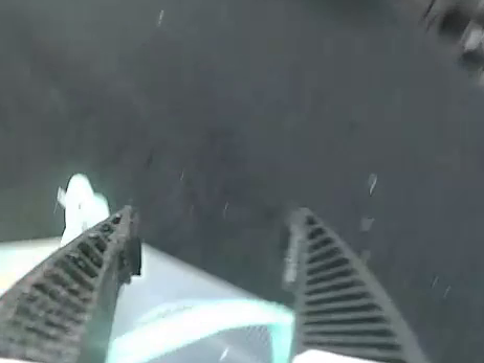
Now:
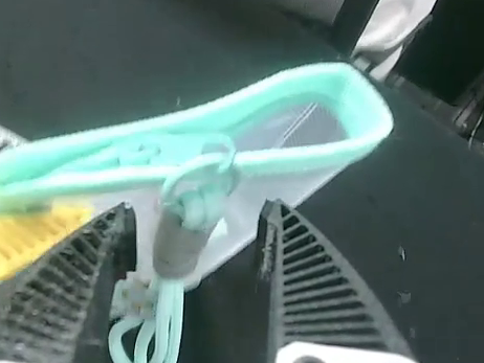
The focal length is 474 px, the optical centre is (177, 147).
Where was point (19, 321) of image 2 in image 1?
on the gripper
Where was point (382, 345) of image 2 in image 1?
on the gripper
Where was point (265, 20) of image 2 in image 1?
out of view
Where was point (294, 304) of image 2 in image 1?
on the gripper
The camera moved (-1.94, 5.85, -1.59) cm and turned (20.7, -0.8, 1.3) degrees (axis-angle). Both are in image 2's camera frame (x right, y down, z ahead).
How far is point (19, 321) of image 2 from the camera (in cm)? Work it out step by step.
Match in image 1: it moves with the camera, so can't triangulate
Depth ≈ 9.0 cm
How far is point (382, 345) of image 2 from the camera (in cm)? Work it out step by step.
Match in image 1: it moves with the camera, so can't triangulate
Depth ≈ 8.0 cm
